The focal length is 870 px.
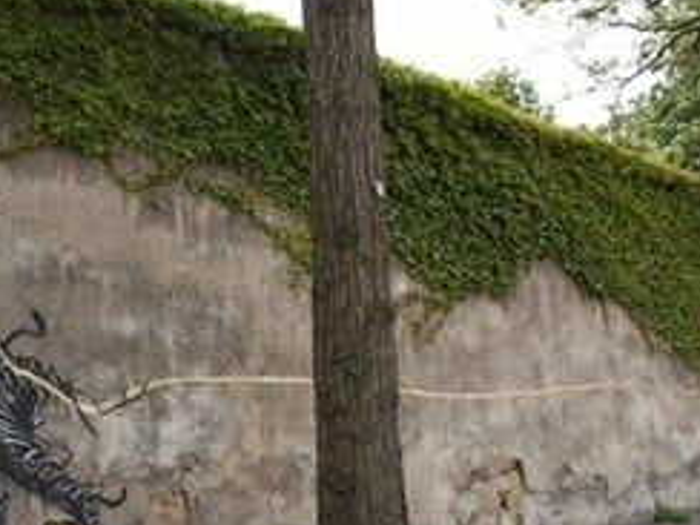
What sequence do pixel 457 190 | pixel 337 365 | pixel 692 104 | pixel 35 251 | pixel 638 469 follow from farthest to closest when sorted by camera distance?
pixel 692 104 → pixel 638 469 → pixel 457 190 → pixel 35 251 → pixel 337 365

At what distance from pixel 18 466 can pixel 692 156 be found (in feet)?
56.4

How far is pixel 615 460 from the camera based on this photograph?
9152 mm

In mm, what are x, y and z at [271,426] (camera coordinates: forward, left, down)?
(6066, 562, 1149)

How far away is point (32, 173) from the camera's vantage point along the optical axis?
4980 mm

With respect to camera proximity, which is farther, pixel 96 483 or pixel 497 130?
pixel 497 130

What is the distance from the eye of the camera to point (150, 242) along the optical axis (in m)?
5.56

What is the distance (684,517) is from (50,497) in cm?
708

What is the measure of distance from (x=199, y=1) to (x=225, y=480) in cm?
330

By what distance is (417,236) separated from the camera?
24.5 ft

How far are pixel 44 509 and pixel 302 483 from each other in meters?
2.03

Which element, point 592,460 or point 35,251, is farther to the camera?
point 592,460

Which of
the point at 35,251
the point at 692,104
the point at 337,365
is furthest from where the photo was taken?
the point at 692,104

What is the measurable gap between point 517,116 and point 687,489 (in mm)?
4538

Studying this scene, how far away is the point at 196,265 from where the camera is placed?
19.0ft

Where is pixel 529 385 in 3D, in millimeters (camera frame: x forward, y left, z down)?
(8267, -1540, 1120)

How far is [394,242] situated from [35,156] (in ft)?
10.4

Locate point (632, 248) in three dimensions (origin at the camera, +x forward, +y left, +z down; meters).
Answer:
(9.91, -2.83, -0.13)

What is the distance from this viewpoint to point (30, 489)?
467cm

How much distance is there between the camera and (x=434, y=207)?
7660 mm

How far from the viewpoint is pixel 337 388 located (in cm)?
264

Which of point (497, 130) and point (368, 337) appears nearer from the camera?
point (368, 337)

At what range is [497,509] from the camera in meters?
7.74
